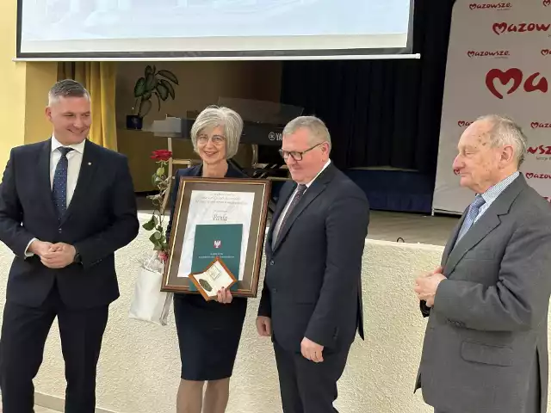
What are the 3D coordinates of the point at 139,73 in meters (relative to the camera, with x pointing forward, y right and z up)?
(5.89, -1.34, 1.32)

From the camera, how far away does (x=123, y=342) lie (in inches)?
130

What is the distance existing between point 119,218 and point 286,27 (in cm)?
124

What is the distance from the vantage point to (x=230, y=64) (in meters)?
7.53

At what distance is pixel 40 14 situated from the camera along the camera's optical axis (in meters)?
3.54

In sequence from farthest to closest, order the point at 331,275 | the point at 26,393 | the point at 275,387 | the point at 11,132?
the point at 11,132 > the point at 275,387 > the point at 26,393 > the point at 331,275

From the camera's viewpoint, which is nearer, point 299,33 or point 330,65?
point 299,33

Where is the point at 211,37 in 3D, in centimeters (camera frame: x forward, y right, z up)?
(311, -33, 88)

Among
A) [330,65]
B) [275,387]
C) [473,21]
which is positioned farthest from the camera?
[330,65]

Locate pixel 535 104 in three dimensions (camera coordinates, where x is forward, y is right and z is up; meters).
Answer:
(5.74, 2.50, 0.98)

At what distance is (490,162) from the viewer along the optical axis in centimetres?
161

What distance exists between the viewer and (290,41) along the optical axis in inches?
114

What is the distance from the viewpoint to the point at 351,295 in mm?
2020

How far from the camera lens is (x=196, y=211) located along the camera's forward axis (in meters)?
2.33

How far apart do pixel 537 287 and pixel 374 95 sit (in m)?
6.20

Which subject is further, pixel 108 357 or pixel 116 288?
pixel 108 357

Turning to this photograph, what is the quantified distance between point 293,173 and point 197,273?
1.79ft

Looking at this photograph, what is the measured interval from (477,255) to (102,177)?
4.89 feet

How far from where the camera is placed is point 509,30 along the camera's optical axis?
5812 mm

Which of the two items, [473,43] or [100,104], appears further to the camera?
[473,43]

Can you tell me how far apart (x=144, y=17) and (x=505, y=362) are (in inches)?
102

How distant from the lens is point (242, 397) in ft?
9.98

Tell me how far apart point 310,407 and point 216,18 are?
6.62ft
